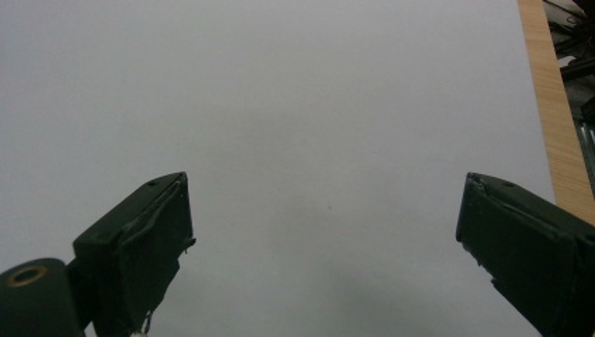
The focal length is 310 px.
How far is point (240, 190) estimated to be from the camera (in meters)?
0.15

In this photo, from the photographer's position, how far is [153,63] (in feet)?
0.65

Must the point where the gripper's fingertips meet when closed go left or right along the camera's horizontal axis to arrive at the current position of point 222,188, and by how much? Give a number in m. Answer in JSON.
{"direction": "left", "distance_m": 0.046}

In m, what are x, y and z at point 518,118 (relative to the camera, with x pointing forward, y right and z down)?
(0.194, 0.142, -0.032)

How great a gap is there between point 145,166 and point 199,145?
0.097ft

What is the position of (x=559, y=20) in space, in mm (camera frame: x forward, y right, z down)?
(1230, 1067, -605)

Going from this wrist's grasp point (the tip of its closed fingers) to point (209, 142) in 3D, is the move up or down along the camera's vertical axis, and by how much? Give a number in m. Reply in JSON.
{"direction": "up", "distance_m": 0.023}

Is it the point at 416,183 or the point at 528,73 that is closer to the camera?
the point at 416,183

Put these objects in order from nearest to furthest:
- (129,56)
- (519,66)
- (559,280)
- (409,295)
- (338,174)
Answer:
(559,280), (409,295), (338,174), (129,56), (519,66)

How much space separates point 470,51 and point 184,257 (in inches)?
9.45

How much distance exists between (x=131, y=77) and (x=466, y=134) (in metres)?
0.21

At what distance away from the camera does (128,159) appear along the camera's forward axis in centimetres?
15.8

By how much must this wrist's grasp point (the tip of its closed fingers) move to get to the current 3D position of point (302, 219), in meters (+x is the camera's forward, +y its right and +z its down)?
(0.035, -0.006, 0.016)

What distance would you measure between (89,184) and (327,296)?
0.415 feet

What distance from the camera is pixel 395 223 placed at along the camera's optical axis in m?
0.15

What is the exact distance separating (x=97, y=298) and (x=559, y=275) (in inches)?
3.70

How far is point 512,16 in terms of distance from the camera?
25.6 cm

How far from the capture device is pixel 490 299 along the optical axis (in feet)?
0.44

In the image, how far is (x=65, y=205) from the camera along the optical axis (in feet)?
0.47

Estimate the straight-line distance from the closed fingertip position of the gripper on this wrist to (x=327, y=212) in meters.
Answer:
0.04

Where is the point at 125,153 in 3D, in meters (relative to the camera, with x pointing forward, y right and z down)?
(0.160, -0.090, -0.008)

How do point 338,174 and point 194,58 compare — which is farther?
point 194,58

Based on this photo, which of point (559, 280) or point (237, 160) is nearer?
point (559, 280)

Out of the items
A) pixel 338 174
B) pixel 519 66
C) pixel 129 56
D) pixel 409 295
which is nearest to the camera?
pixel 409 295

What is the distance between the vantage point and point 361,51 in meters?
0.22

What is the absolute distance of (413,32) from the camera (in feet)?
0.77

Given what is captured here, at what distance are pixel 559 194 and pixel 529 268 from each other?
0.16 metres
